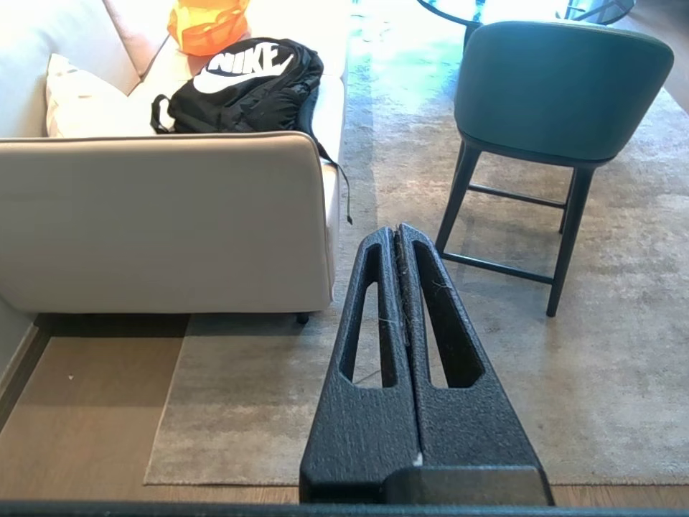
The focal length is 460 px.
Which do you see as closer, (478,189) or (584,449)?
(584,449)

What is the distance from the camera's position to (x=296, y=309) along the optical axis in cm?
120.0

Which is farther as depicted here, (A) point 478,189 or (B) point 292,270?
(A) point 478,189

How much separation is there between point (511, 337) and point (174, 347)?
0.95 m

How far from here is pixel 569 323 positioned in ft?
4.31

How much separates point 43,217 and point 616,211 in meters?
1.71

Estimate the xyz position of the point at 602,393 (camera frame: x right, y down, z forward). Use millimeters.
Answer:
(668, 351, 1172)

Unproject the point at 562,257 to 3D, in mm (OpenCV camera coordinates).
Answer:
(576, -2, 1207)

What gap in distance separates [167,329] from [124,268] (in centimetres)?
32.9

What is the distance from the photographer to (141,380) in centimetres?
125.6

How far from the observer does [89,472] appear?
43.56 inches

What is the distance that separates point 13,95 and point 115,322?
0.65 meters

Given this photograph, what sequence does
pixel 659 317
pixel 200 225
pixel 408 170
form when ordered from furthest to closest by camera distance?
pixel 408 170 → pixel 659 317 → pixel 200 225

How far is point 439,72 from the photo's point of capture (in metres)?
2.30

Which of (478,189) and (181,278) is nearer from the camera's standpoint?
(181,278)

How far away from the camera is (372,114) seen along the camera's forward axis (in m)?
2.06

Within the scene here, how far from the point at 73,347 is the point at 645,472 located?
1525 millimetres

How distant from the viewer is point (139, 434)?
1161mm

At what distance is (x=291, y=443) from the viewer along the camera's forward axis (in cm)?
112.5

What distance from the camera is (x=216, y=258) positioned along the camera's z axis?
1.06 metres

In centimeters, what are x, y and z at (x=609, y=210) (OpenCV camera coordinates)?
(94.1, -17.2, 161.3)

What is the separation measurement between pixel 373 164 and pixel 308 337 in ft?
2.65

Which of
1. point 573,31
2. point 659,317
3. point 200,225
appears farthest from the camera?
point 659,317
